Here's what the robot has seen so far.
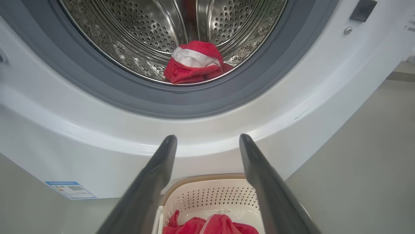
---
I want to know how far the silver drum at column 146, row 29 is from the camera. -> About 48.8 centimetres.
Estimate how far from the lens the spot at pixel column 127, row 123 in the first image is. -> About 26.0 centimetres.
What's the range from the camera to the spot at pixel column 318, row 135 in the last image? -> About 32.1 centimetres.
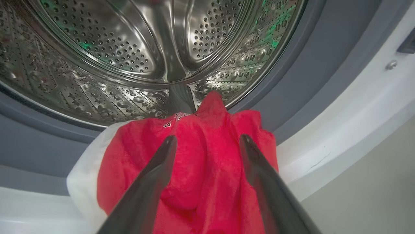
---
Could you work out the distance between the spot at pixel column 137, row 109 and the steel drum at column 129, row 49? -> About 17.1 centimetres.
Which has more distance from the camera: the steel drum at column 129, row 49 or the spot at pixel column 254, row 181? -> The steel drum at column 129, row 49.
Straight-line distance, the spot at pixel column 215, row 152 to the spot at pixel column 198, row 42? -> About 38.7 centimetres.
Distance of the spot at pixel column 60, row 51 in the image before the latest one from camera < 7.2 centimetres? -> No.
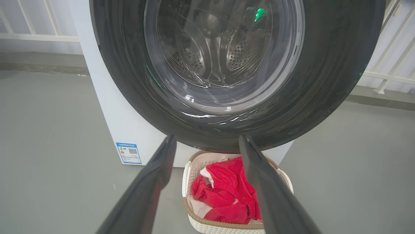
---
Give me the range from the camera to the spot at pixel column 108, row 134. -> About 77.0 centimetres.
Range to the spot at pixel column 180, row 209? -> About 53.6 centimetres.
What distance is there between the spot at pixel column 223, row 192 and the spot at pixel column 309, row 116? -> About 32.5 centimetres.
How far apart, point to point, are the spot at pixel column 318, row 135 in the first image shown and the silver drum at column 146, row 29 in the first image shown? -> About 55.9 centimetres.
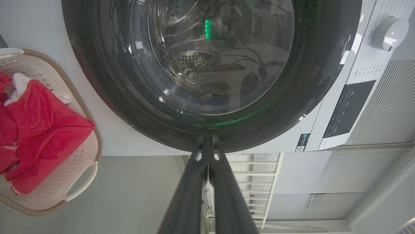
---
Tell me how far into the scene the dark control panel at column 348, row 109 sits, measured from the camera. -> About 40.1 centimetres.
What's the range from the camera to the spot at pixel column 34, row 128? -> About 31.5 centimetres.
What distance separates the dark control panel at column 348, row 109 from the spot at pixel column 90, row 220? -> About 92.2 centimetres.
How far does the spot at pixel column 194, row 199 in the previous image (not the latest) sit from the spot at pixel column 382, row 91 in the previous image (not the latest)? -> About 198.1 centimetres.
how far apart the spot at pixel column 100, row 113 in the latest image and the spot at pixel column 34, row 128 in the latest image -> About 13.9 centimetres.
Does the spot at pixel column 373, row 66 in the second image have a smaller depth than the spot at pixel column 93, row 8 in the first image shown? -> Yes.
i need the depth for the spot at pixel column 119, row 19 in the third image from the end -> About 37.0 centimetres.
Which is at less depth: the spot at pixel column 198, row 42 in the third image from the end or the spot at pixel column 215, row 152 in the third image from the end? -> The spot at pixel column 215, row 152 in the third image from the end.
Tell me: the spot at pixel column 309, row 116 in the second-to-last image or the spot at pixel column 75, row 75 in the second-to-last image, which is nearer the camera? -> The spot at pixel column 309, row 116 in the second-to-last image.
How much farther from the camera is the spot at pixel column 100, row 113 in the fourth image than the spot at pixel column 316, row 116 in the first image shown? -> 15.5 centimetres.
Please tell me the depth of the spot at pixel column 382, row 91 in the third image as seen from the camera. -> About 141.4 centimetres.
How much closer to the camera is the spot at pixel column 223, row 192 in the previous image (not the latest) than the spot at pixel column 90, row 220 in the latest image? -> 8.1 centimetres.
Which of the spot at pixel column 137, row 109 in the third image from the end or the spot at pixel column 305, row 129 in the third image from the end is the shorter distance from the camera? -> The spot at pixel column 305, row 129 in the third image from the end.
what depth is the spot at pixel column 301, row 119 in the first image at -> About 27.2 centimetres.
